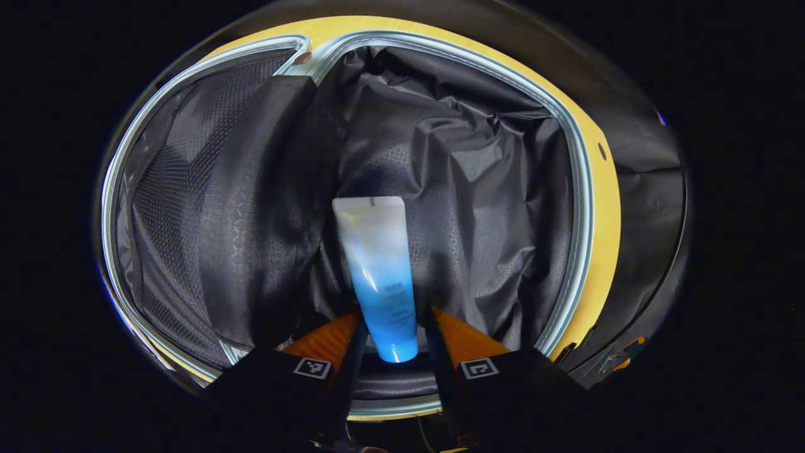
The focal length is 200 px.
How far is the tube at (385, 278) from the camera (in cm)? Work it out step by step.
Actual size ≈ 3.3 cm
Edge pixels: (351, 282), (411, 276)
Size in the image = √((411 - 351)² + (282 - 276)²) = 60 px
Distance from the camera = focal length · actual size / size in the image = 200 · 3.3 / 60 = 11.0 cm
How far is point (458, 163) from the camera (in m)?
0.155
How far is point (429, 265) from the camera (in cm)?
15.6
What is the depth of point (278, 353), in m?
0.062
